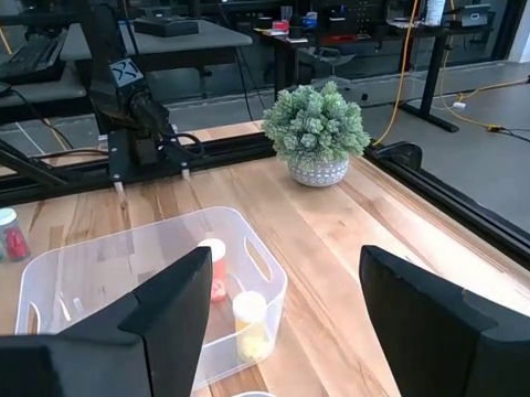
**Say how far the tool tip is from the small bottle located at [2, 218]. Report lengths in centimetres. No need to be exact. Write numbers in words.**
Forty-one centimetres.

